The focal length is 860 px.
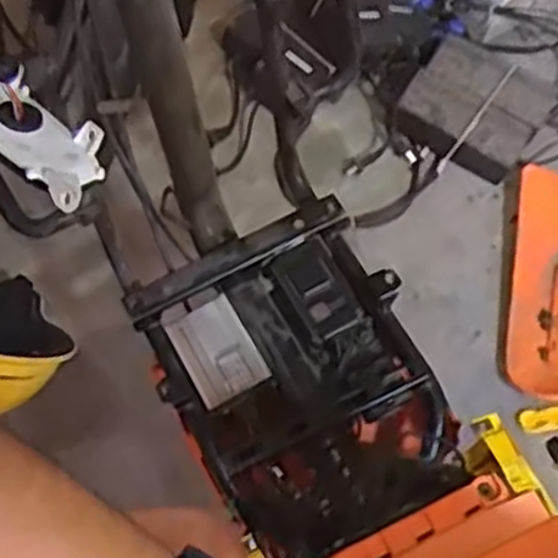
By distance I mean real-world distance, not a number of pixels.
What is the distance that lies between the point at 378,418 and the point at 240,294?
17.7cm

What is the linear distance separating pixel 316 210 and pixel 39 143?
1.215ft

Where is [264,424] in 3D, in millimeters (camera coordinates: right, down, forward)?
(-13, 129, 758)

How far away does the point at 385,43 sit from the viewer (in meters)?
1.17

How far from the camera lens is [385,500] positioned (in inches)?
29.03

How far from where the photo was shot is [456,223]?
118.4 centimetres

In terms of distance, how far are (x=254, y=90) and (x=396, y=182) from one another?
236mm

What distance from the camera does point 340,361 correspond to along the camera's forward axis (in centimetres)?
80.8

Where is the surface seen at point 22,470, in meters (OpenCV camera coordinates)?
(-0.091, 0.069, 0.297)

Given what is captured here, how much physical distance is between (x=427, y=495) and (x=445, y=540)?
61 millimetres

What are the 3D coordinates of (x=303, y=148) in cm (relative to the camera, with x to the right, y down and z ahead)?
(3.2, -17.8, 120.2)

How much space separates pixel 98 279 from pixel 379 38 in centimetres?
48.8

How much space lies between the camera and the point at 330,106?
48.90 inches

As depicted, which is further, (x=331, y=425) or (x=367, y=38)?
(x=367, y=38)

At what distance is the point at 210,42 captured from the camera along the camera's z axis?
1.30m

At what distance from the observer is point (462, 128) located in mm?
1203

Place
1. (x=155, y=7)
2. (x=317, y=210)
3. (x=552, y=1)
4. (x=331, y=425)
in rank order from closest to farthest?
(x=155, y=7), (x=331, y=425), (x=317, y=210), (x=552, y=1)

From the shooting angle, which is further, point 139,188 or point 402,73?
point 402,73

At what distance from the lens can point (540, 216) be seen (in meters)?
1.18

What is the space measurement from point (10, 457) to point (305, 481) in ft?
1.74

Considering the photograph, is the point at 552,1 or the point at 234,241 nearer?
the point at 234,241

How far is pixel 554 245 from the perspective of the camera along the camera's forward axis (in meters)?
1.17

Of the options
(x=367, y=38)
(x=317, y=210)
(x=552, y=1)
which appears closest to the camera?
(x=317, y=210)
